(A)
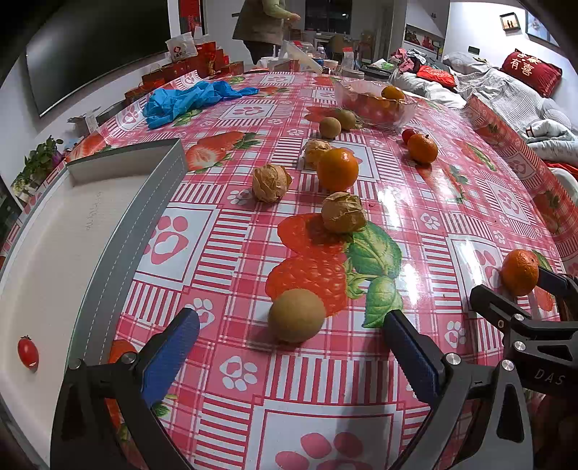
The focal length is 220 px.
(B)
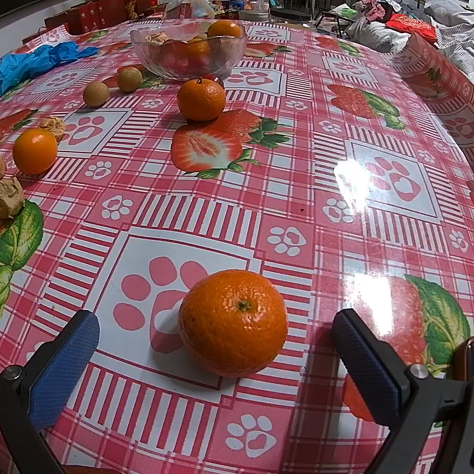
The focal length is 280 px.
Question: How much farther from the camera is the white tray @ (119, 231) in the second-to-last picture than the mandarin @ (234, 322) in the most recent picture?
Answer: 1.0 in

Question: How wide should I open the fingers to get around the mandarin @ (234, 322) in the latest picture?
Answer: 1.4 in

